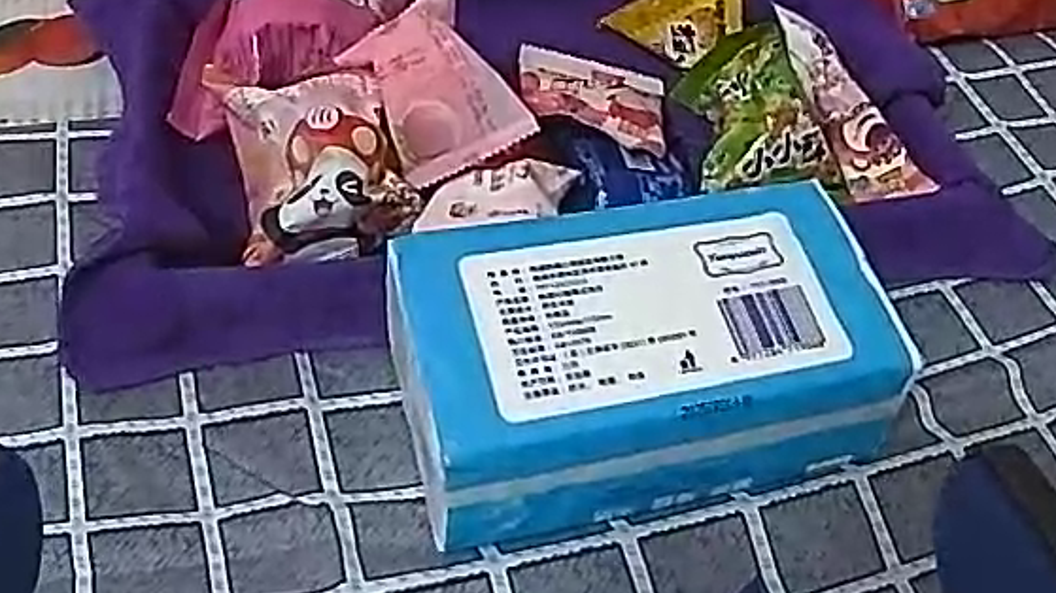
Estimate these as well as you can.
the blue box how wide 0.100 meters
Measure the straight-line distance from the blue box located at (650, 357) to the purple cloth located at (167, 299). 0.163 meters
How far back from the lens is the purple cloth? 0.382 meters
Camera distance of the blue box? 0.341 meters
